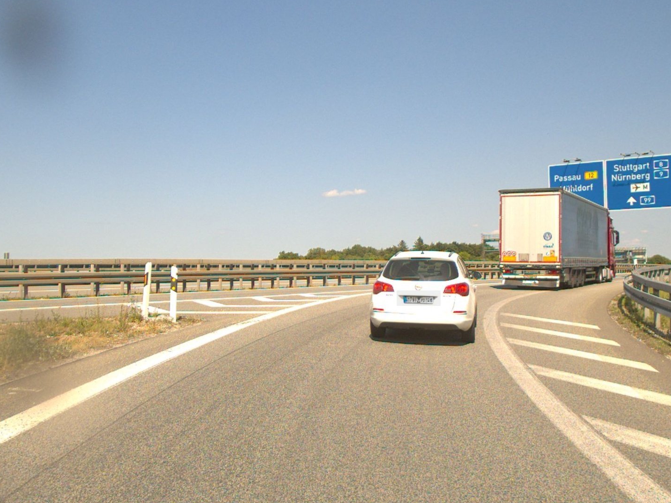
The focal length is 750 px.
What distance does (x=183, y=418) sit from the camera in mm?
6729

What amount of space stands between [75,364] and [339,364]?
3377 mm

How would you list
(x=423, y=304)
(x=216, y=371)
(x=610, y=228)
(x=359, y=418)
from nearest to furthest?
(x=359, y=418), (x=216, y=371), (x=423, y=304), (x=610, y=228)

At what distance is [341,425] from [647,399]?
375 centimetres

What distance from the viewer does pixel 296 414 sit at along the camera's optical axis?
6.96 metres

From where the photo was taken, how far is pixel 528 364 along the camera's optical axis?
10578 millimetres

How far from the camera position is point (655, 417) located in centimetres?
739

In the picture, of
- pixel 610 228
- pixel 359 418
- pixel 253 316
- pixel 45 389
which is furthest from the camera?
pixel 610 228

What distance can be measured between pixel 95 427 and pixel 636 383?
6481 mm

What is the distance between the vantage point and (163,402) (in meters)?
7.22

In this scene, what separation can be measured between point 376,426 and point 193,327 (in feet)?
26.0

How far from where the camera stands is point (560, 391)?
28.4 feet

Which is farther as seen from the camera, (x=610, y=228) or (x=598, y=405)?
(x=610, y=228)

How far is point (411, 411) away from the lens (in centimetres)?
733

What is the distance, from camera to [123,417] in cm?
656

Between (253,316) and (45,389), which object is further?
(253,316)

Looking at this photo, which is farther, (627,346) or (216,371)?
(627,346)

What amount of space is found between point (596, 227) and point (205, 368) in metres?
34.2

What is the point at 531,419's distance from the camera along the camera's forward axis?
7104 millimetres

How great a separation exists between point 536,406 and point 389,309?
175 inches

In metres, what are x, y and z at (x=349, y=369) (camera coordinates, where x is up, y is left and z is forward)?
(-1.42, -0.17, 9.54)

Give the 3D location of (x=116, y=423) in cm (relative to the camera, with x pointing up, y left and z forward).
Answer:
(-142, 190, 646)

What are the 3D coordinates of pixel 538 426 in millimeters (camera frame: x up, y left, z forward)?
(-1489, -1807, 6840)
